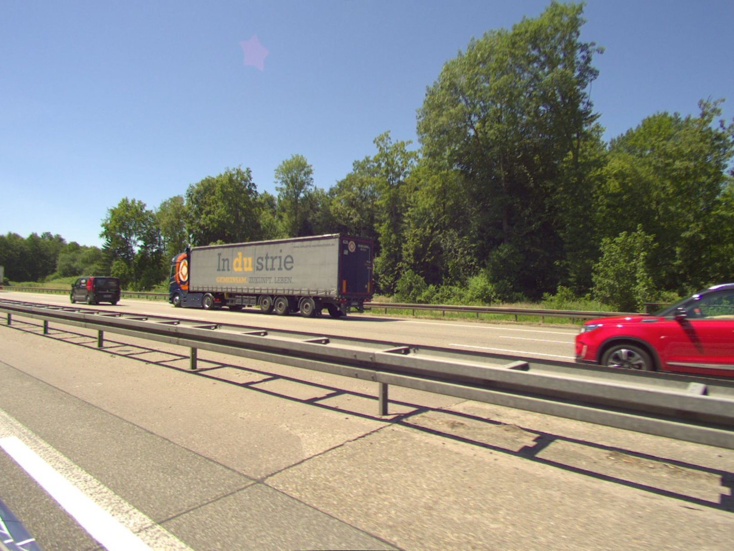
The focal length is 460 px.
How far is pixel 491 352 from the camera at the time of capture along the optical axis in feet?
35.1

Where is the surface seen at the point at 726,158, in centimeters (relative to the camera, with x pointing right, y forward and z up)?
(2488, 3252, 790)

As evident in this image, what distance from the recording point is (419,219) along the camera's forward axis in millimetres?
51621

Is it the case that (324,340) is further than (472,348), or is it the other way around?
(324,340)

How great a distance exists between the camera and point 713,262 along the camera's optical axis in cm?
3546

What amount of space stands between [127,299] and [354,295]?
55.8ft

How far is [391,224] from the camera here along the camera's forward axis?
5219 cm

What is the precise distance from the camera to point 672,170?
1453 inches

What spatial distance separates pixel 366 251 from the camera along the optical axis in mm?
20513

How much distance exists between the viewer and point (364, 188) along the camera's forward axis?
59.3 meters

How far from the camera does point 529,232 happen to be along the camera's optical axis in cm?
4470

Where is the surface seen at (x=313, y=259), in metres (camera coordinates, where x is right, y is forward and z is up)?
(-2.65, 22.58, 0.78)

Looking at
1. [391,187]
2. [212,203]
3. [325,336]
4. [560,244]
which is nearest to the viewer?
[325,336]

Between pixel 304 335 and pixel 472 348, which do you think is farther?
pixel 304 335

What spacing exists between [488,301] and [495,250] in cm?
525

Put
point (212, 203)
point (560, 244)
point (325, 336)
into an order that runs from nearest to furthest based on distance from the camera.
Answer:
point (325, 336) < point (560, 244) < point (212, 203)

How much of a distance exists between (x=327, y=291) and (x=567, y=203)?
2872 centimetres

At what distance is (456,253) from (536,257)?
12060mm

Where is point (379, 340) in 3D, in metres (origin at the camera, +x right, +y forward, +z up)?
(0.35, 12.79, -1.77)

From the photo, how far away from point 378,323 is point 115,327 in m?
13.4

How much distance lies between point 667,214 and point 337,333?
33.4 m

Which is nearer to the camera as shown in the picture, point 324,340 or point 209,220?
point 324,340

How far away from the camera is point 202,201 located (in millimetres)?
76574
